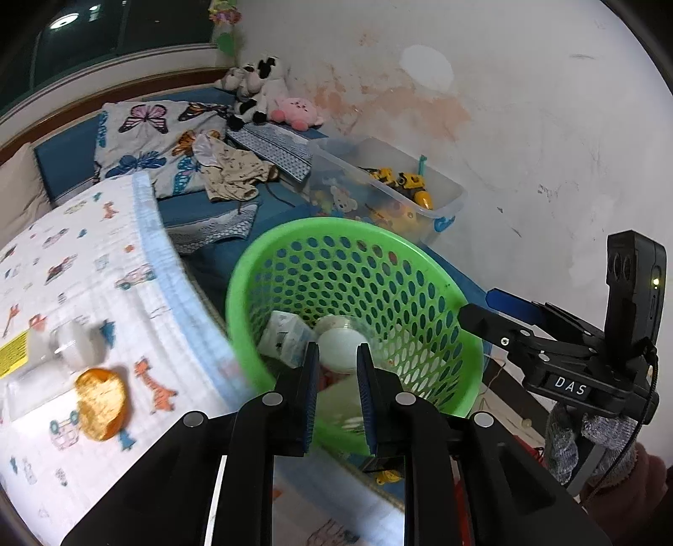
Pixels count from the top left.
Q1. Guess how far the spot at pixel 533,246 is from the lens.
A1. 62.0 centimetres

Q2. Guess how far the spot at pixel 145,273 is from the lens.
A2. 21.2 centimetres

Q3. Guess how far the spot at pixel 343,135 is from the lens.
A3. 90.6 centimetres

Q4. Guess how far the spot at pixel 185,106 is from the lens.
A4. 73.6 centimetres

Q5. Guess how far the spot at pixel 213,101 is from the lens.
A5. 85.7 centimetres

Q6. Guess how far the spot at pixel 299,285 is from the lens.
A6. 35.4 centimetres

Q7. What's the distance from my viewpoint to the spot at pixel 186,271?
A7. 23.0 centimetres

